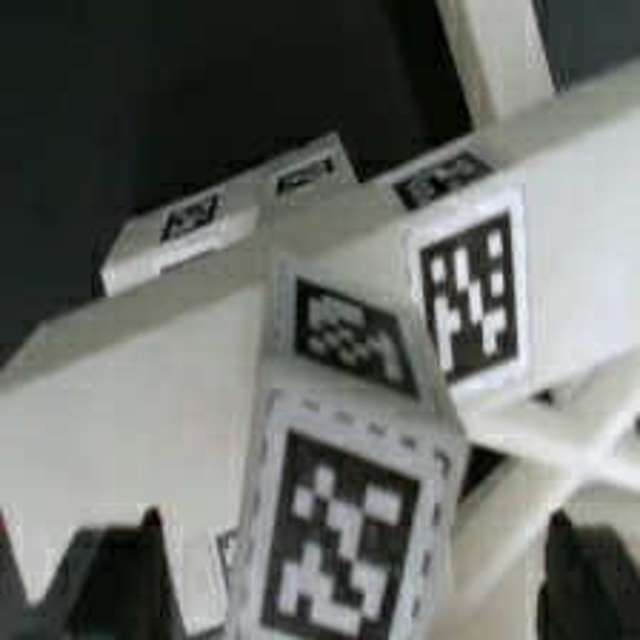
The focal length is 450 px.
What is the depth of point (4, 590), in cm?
21.7
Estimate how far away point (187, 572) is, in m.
0.187
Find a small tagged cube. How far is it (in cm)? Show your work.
Pixel: (358, 447)
Edge pixels: (249, 447), (462, 475)
Size in pixels = √((462 - 249)² + (475 - 447)²) = 215 px
Actual size ≈ 3.0 cm
Depth = focal length × actual size / size in pixels = 450 × 3.0 / 215 = 6.3 cm
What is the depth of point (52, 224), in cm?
19.1
